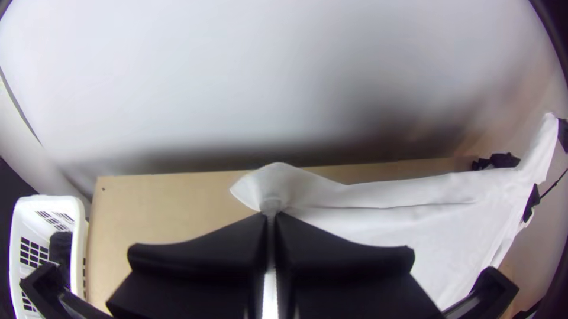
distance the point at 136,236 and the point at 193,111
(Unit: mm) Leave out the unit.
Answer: 244
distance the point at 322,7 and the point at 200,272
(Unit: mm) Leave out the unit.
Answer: 323
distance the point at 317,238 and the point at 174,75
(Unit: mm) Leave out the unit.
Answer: 332
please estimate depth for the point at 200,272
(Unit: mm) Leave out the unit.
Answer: 37
